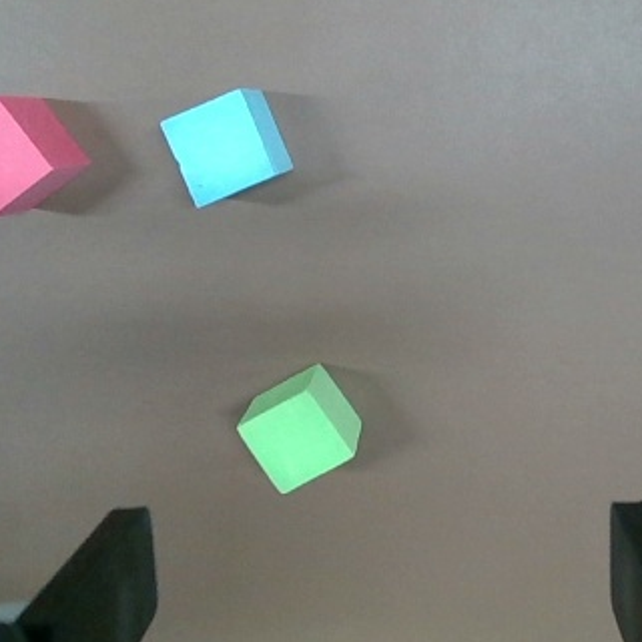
Which of the pink block located at (x=11, y=153) or the green block located at (x=299, y=428) survives longer if the picture is cropped upward from its bottom? the pink block
Suppose the pink block located at (x=11, y=153) and the green block located at (x=299, y=428) switched positions. On which side of the pink block located at (x=11, y=153) would the green block located at (x=299, y=428) then be, right or left? left
Scanning the image from right to left, would you reach the pink block located at (x=11, y=153) before or after the gripper? after
Which of the green block located at (x=299, y=428) or the pink block located at (x=11, y=153) survives longer if the picture is cropped downward from its top? the green block
